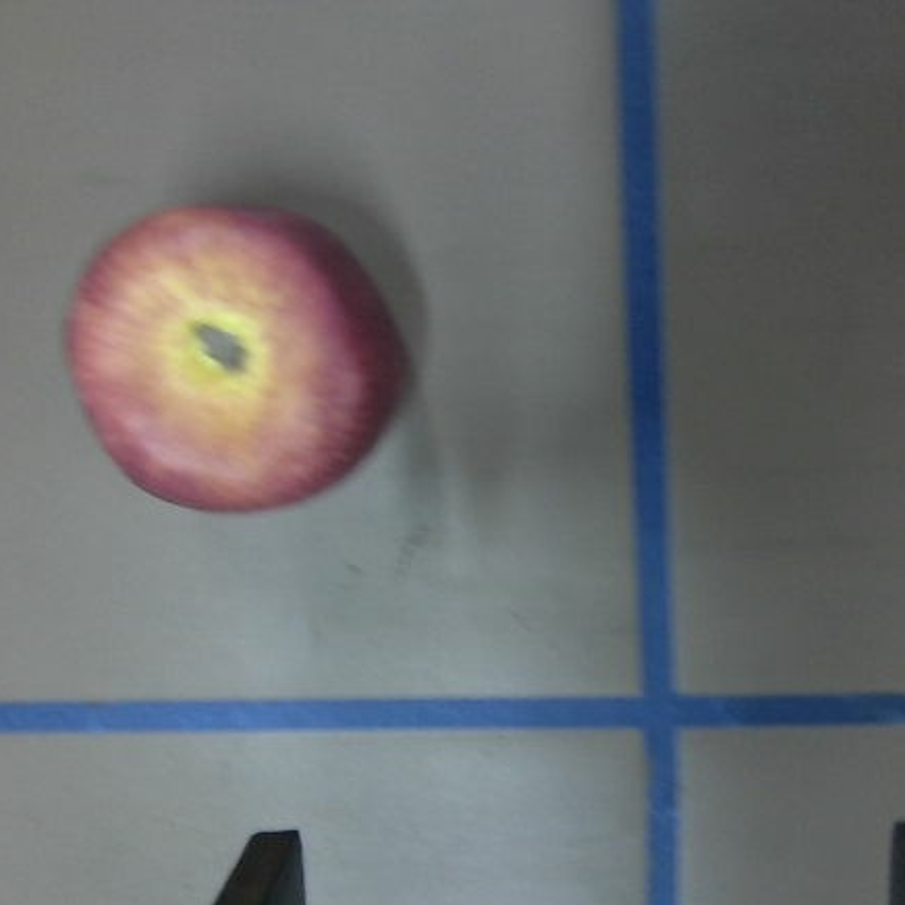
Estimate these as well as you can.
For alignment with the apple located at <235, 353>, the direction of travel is left.
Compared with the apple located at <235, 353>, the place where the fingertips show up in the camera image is lower.
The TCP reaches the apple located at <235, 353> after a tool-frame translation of 2.9 inches left, 3.3 inches up and 2.2 inches forward.
